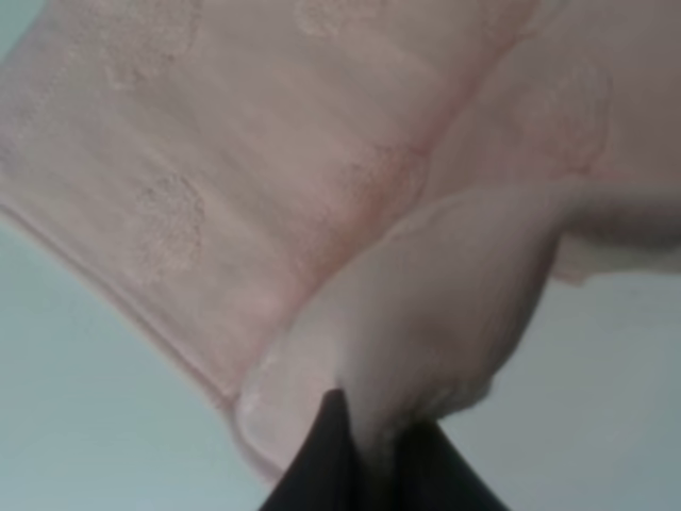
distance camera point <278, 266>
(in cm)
20.1 cm

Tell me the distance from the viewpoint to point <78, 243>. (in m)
0.212 m

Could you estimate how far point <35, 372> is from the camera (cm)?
21.7 cm

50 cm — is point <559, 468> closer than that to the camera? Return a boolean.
true

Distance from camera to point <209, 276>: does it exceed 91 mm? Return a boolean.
true

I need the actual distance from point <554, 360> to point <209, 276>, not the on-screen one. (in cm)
10.8 cm

